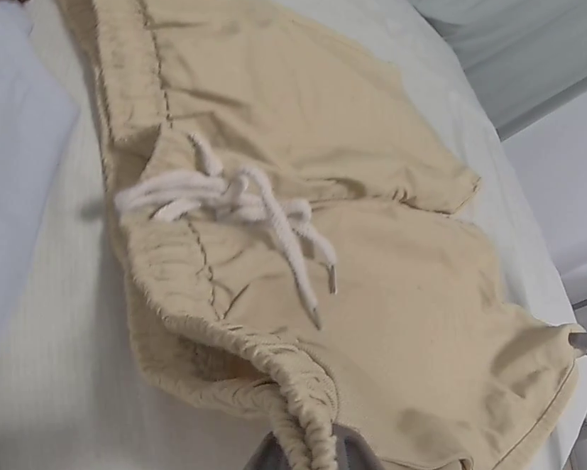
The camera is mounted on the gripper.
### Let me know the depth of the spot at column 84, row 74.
16.4 cm

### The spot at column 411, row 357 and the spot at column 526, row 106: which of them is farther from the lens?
The spot at column 526, row 106

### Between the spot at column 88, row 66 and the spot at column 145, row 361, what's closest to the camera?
The spot at column 145, row 361

